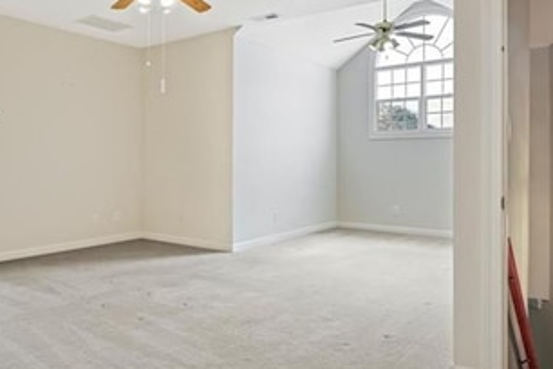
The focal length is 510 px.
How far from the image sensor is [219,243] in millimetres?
6503

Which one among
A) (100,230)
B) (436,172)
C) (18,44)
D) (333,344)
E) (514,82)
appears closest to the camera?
(333,344)

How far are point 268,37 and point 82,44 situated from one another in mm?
2469

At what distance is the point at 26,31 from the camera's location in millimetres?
5597

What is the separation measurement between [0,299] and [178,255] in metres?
2.30

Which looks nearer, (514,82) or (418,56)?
(514,82)

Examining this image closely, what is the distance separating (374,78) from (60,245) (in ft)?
18.8

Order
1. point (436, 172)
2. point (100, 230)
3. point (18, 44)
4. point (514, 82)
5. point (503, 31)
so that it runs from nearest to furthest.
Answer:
1. point (503, 31)
2. point (514, 82)
3. point (18, 44)
4. point (100, 230)
5. point (436, 172)

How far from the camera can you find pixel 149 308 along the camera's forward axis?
3.93 metres

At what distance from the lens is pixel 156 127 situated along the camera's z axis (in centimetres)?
705

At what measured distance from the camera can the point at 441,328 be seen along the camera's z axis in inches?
146

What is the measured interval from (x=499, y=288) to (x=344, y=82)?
22.3 ft

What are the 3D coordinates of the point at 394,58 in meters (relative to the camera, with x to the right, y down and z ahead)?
(1.95, -2.13, 8.79)

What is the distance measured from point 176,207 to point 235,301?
9.70 feet

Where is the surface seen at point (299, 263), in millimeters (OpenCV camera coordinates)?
(224, 881, 5834)

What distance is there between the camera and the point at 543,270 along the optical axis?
15.2ft

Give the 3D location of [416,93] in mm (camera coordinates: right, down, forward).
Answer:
(2244, -1510, 8597)

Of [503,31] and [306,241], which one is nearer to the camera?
[503,31]

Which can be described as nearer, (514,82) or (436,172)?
(514,82)

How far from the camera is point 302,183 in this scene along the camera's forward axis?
26.4ft

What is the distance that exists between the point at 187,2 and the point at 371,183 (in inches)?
221

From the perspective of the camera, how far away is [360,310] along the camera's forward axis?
4.08 m

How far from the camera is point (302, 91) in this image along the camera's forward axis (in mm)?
8052
